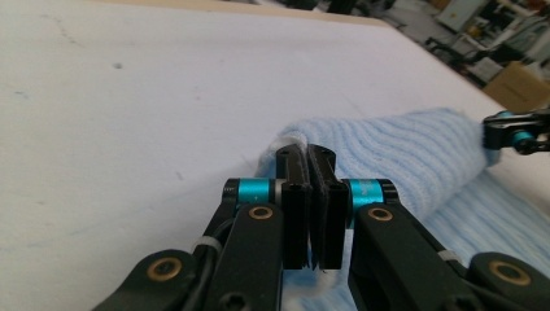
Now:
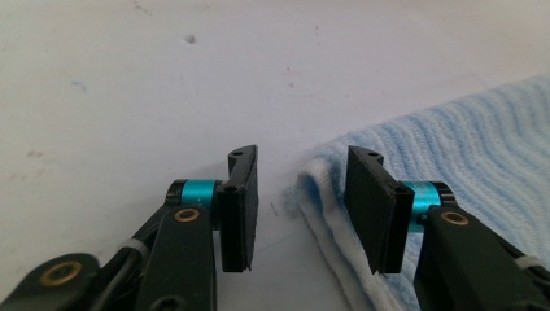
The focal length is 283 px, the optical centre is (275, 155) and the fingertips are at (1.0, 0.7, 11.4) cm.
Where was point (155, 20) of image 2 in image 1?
[87, 51]
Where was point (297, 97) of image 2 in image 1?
[203, 106]
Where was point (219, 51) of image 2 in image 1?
[142, 74]
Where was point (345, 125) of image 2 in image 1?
[241, 126]
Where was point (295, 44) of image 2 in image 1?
[204, 71]
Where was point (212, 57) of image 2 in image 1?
[135, 79]
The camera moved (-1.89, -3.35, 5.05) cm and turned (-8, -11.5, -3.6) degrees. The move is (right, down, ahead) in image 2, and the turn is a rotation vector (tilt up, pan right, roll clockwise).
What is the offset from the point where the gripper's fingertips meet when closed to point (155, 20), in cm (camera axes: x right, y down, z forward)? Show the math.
In image 1: (87, 51)
Lens distortion: small
Without the rotation = (87, 51) rotated by (8, 11.5, 3.6) degrees = (159, 7)
Shift in y = 7 − 20 = -13 px
Pixels from centre = 7 − 155 = -148 px
Depth = (focal length × move down − pixels from centre × move ahead) / shift = (283 × (-3.35) − (-148) × 5.05) / (-13) = (-948.05 − (-747.4)) / (-13) = -200.65 / (-13) = 15.4 cm
Right of the camera ≈ -6.7 cm
Down from the camera ≈ -7.5 cm
Offset = (right, down, depth) − fingertips = (-6.7, -7.5, 15.4) − (1.0, 0.7, 11.4) = (-7.7, -8.2, 4.0) cm
Would the fingertips close on that exact spot? no
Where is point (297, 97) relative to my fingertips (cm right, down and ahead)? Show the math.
In image 1: (203, 106)
Lens distortion: small
Without the rotation = (203, 106) rotated by (8, 11.5, 3.6) degrees = (264, 63)
Shift in y = 63 − 97 = -34 px
Pixels from centre = 63 − 155 = -92 px
Depth = (focal length × move down − pixels from centre × move ahead) / shift = (283 × (-3.35) − (-92) × 5.05) / (-34) = (-948.05 − (-464.6)) / (-34) = -483.45 / (-34) = 14.2 cm
Right of the camera = (x − centre x) × depth / focal length = (297 − 275) × 14.2 / 283 = 1.1 cm
Down from the camera = (y − centre y) × depth / focal length = (97 − 155) × 14.2 / 283 = -2.9 cm
Offset = (right, down, depth) − fingertips = (1.1, -2.9, 14.2) − (1.0, 0.7, 11.4) = (0.1, -3.6, 2.8) cm
Would the fingertips close on that exact spot? no
